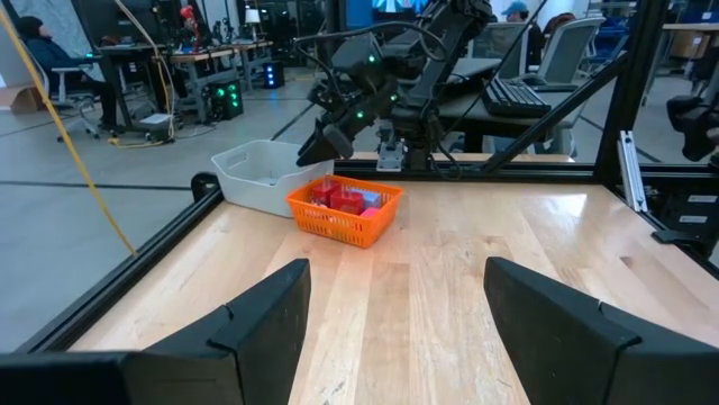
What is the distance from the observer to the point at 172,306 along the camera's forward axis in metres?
0.423

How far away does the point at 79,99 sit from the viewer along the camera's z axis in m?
3.647

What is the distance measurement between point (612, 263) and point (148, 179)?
330.7 cm

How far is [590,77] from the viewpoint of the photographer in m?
0.626

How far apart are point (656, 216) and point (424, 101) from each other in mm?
503

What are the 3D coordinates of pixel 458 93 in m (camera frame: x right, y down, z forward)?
(0.299, -0.348, 1.127)

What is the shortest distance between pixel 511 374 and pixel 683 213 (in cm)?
61.1

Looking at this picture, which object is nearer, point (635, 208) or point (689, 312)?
point (689, 312)

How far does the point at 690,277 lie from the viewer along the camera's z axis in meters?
0.441

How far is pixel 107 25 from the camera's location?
3.588 metres

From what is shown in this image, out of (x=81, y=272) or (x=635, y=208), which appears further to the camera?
(x=81, y=272)

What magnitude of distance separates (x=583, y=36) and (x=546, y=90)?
0.529 m

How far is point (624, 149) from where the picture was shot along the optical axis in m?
0.634

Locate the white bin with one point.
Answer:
(258, 174)

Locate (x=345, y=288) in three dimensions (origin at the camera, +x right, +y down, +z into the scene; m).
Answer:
(-0.021, 0.100, 0.446)

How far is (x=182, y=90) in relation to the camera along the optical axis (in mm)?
4533

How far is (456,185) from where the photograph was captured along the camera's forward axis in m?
0.713

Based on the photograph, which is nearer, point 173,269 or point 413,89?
point 173,269
